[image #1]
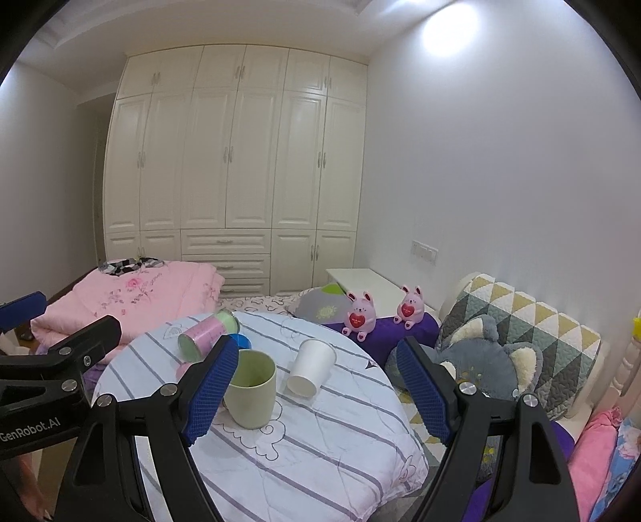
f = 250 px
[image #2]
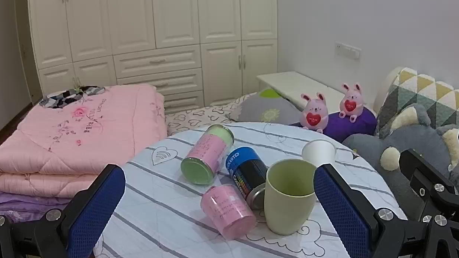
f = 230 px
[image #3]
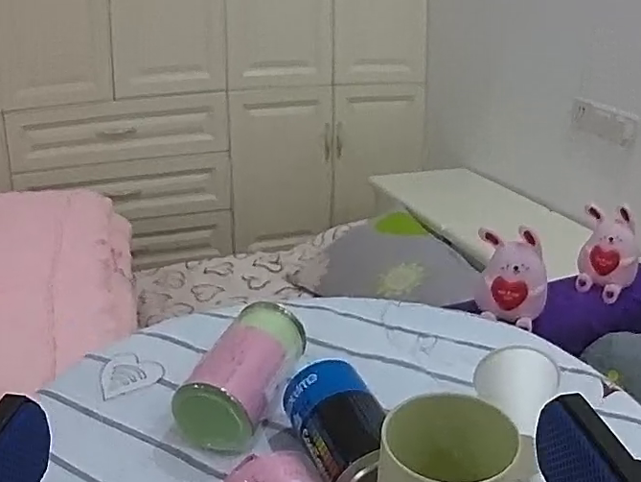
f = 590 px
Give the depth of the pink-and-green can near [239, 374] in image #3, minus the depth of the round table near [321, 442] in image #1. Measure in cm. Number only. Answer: 13.9
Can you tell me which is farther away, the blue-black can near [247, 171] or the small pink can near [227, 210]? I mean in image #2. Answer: blue-black can
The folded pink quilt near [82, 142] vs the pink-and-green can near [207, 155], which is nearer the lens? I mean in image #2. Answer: pink-and-green can
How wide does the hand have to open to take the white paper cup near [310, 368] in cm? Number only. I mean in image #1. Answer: 6.3
